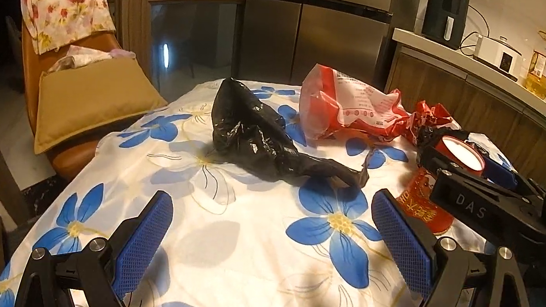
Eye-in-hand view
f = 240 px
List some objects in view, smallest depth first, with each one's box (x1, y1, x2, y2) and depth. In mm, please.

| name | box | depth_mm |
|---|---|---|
| black plastic bag | [211, 78, 368, 187] | 227 |
| red plastic bag | [299, 64, 409, 142] | 286 |
| brown cushion | [34, 58, 167, 154] | 495 |

